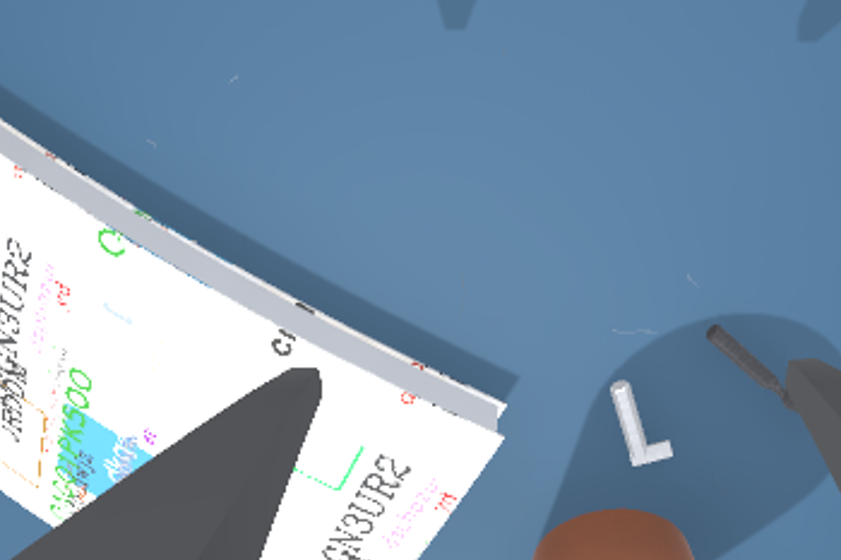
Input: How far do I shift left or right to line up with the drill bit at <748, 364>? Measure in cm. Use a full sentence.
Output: The sideways correction needed to align the end effector with the drill bit at <748, 364> is 6.4 cm to the right.
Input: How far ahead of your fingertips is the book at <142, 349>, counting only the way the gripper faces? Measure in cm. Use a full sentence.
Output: The fingertips would come level with the book at <142, 349> after a forward move of 6.9 cm.
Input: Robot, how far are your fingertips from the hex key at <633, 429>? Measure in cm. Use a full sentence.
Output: The gap between the jaw tips and the hex key at <633, 429> is about 10.6 cm.
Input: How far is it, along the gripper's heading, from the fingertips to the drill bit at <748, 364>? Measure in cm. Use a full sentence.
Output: Along where the gripper points, the separation between its tips and the drill bit at <748, 364> is 7.6 cm.
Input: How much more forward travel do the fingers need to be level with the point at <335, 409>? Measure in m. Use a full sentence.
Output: The remaining forward travel before the fingers are even with the point at <335, 409> is 0.067 m.
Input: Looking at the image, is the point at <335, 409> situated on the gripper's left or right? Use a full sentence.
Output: In this image, the point at <335, 409> sits on the gripper's left.
